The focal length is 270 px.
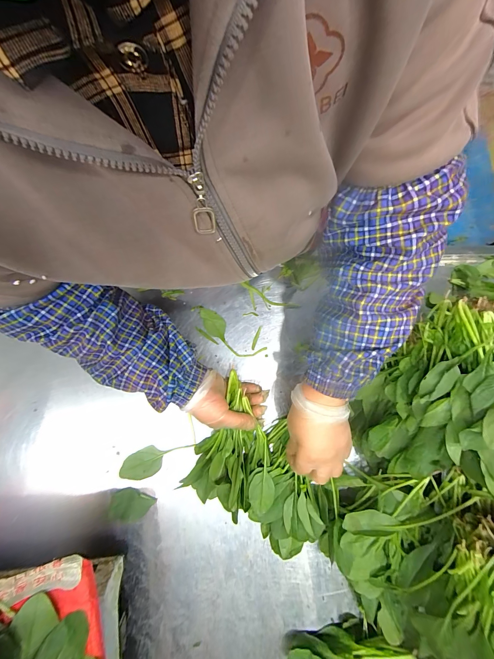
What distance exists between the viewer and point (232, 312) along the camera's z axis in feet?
1.554

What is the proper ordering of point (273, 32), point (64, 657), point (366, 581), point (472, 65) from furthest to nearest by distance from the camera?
point (366, 581) > point (64, 657) > point (472, 65) > point (273, 32)

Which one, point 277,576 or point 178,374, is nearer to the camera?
point 178,374

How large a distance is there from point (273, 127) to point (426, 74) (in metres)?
0.106

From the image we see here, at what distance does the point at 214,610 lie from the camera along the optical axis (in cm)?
39.6

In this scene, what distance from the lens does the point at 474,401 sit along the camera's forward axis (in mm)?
288

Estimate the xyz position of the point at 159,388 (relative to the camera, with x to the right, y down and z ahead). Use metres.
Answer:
(-0.113, 0.076, 0.351)

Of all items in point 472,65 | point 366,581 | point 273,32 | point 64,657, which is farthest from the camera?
point 366,581

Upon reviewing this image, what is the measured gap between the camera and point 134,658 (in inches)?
15.02

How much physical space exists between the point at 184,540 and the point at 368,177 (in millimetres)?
520

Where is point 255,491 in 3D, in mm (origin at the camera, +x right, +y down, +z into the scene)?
(12, 234, 394)

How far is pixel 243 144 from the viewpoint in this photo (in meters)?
0.168

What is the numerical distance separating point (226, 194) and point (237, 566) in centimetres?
49.6

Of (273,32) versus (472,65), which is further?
(472,65)

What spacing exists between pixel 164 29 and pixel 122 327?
28.4cm

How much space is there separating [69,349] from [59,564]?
0.744 feet

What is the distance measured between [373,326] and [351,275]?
59 millimetres

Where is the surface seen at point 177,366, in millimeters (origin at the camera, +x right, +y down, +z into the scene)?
(-88, 46, 344)

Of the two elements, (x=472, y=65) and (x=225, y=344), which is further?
(x=225, y=344)

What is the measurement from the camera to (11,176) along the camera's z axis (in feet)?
0.523

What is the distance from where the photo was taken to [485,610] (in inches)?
10.42

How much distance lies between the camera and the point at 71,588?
0.284 metres

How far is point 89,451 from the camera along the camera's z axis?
42.0 cm
